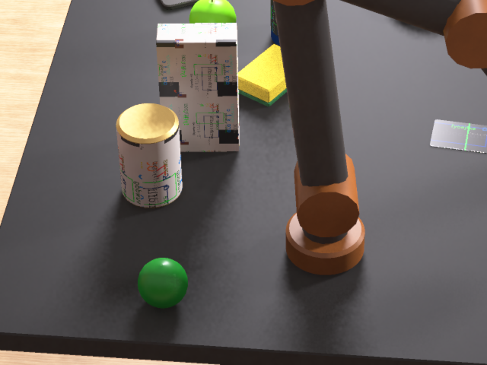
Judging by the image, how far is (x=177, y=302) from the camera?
5.928 feet

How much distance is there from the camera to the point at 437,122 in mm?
2064

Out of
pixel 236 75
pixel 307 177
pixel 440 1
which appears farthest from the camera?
pixel 236 75

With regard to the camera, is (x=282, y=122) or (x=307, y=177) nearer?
(x=307, y=177)

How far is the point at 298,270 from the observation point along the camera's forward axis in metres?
1.867

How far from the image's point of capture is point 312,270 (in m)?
1.854

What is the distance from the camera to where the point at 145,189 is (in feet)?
6.319

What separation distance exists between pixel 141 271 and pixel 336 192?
9.32 inches

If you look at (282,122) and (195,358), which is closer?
(195,358)

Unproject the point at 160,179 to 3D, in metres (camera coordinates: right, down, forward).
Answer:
(-0.099, -0.003, 1.919)

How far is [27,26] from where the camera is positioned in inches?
135.04

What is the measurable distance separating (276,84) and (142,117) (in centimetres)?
24.6

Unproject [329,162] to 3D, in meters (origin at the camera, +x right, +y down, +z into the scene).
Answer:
(0.095, -0.022, 1.769)

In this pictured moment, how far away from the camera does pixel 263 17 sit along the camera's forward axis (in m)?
2.243

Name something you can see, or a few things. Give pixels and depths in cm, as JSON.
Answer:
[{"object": "sponge", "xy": [263, 77], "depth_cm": 209.5}, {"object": "ball", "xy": [163, 283], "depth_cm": 178.7}]

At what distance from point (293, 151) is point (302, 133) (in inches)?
11.06

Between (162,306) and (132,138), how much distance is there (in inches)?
8.26

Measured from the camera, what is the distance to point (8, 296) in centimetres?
184.2
